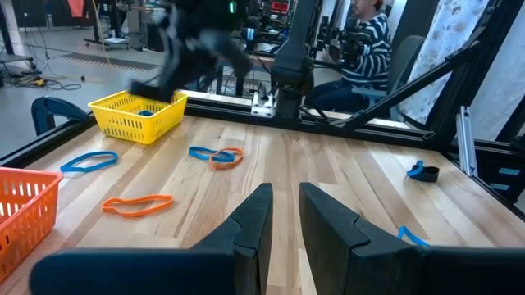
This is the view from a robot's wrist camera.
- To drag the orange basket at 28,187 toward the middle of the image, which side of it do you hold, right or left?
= right
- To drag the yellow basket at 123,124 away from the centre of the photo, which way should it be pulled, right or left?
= left
